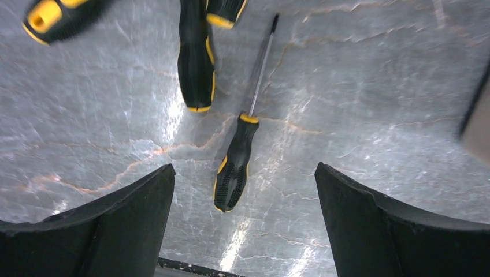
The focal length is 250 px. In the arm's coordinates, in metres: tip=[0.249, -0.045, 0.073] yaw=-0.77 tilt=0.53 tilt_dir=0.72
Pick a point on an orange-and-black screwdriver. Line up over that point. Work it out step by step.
Orange-and-black screwdriver: at (225, 20)
Where the gripper would land: (243, 142)
Offset right in the picture ≈ -0.010 m
Offset up in the picture ≈ 0.085 m
Picture right, in the arm's axes = (cos(yaw), sin(yaw)) = (cos(-0.77), sin(-0.77)) = (0.718, -0.696)
Picture up, in the arm's axes = (-sin(yaw), cos(yaw)) = (0.696, 0.718)
Move = offset right * picture right + offset up * picture up = -0.010 * (0.718, -0.696) + 0.085 * (0.696, 0.718) = (0.052, 0.068) m
Goal = tip + move = (0.249, -0.045) + (0.052, 0.068) = (0.301, 0.023) m
Length of the move = sqrt(0.052^2 + 0.068^2) = 0.086 m
Lined up before the move (within 0.02 m)? 0.086 >= 0.02, so no
